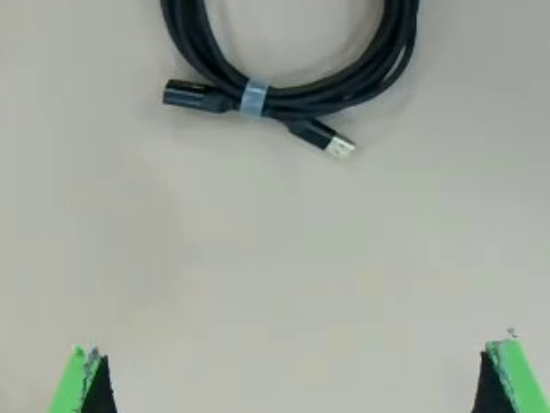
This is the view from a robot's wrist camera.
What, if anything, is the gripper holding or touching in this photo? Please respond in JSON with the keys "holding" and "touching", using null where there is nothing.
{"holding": null, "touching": null}
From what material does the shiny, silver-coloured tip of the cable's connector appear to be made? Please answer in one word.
Metal
Is the separation between pixel [238, 137] and the camera under 700 millimetres? Answer yes or no.
Yes
Judging from the image, how far is the metal USB-style plug at [338, 146] from pixel [473, 181]? Reply in plain English.
Measured in 3D, the distance from the metal USB-style plug at [338, 146] to pixel [473, 181] is 79 millimetres.
How far away does pixel [255, 309] sit from the point where this was shot? Reply in plain English.
The distance between the camera and pixel [255, 309] comes out to 352 millimetres.
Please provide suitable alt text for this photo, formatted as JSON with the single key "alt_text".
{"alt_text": "A coiled black cable secured with a band lies on a plain pale surface, with two green and black gripper fingertips visible at the lower corners."}
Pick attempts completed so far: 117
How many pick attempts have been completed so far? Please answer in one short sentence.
A total of 117 pick attempts have been completed so far.
